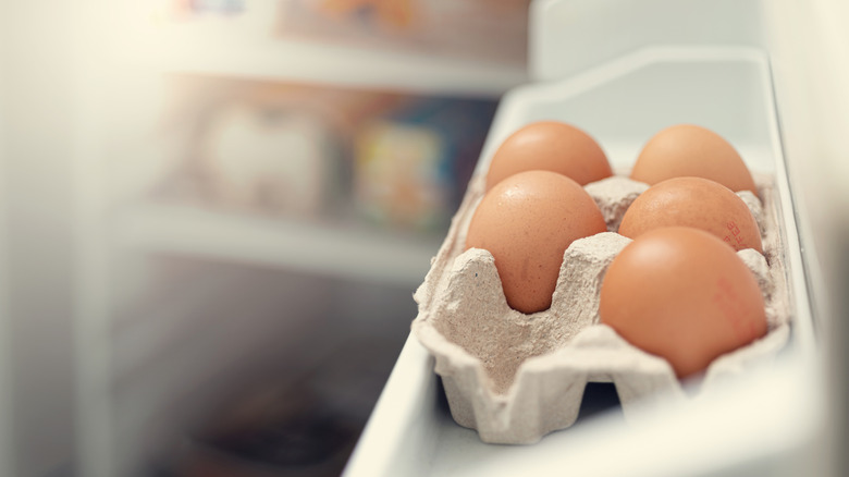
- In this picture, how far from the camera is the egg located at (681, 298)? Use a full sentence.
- In this image, the depth of the egg located at (681, 298) is roughly 32.1 cm.
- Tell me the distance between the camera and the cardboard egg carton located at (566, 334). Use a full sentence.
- The range from the camera to the cardboard egg carton located at (566, 334) is 36.7 cm.
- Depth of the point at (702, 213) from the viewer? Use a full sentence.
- Relative to the camera, the point at (702, 213) sits at a depth of 36.0 cm.
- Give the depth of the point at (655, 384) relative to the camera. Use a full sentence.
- The picture puts the point at (655, 384) at a depth of 31.6 cm.
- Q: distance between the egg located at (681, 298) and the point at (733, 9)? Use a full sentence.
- Between the egg located at (681, 298) and the point at (733, 9), the distance is 26.5 cm.
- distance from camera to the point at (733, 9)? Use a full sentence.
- From the lens, the point at (733, 9) is about 54.6 cm away.
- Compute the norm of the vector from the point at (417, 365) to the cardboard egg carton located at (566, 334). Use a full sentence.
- As the crow flies, the point at (417, 365) to the cardboard egg carton located at (566, 334) is 5.5 cm.
